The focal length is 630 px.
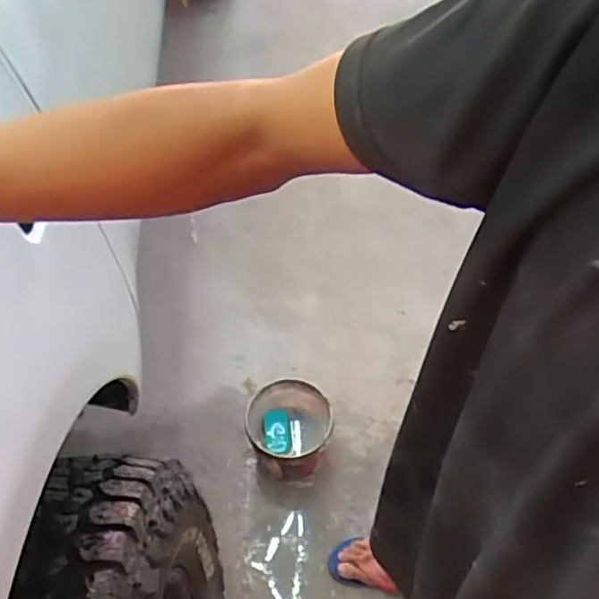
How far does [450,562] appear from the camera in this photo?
42.5cm

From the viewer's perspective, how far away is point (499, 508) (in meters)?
0.325

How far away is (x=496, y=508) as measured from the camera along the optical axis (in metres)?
0.330

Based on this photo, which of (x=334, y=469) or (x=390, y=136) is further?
(x=334, y=469)

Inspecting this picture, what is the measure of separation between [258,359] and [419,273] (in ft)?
1.707

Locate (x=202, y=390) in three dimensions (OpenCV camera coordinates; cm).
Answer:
(-26.0, 24.3, 167.3)

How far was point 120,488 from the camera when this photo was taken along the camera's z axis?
0.814 meters

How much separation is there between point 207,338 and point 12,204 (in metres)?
1.331

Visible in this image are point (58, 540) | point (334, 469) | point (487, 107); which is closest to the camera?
point (487, 107)

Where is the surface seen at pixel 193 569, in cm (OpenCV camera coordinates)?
(-20.0, 51.0, 117.4)

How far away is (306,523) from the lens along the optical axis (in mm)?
1530

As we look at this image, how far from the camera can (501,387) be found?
0.971 feet

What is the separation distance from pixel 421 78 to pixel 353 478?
139.5 centimetres

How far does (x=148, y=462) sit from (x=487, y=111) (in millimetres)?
771

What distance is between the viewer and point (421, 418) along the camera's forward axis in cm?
45.0

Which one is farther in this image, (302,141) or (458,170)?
(302,141)

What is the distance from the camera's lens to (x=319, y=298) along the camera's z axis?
177.1 cm

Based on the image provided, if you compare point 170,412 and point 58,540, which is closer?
point 58,540

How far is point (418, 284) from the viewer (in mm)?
1840

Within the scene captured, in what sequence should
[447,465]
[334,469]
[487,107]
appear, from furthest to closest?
[334,469] → [447,465] → [487,107]

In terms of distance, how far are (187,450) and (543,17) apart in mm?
1456

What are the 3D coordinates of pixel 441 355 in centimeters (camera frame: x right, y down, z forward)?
(8.6, 3.4, 38.4)

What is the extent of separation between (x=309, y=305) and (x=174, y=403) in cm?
45.8
